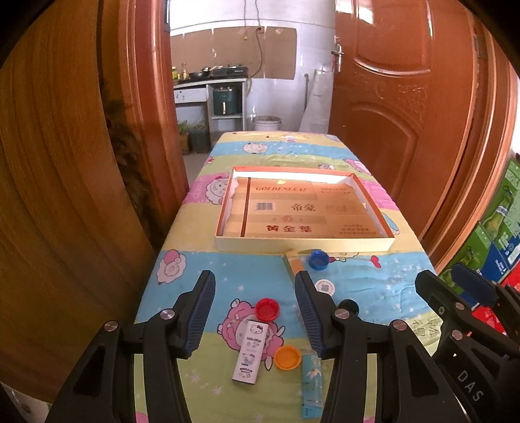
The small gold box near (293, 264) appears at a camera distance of 28 cm.
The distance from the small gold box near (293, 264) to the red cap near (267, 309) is 7 cm.
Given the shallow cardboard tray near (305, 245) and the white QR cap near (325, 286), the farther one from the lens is the shallow cardboard tray.
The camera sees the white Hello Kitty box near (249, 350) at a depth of 19 cm.
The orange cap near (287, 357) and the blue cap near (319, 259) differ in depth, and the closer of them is the orange cap.
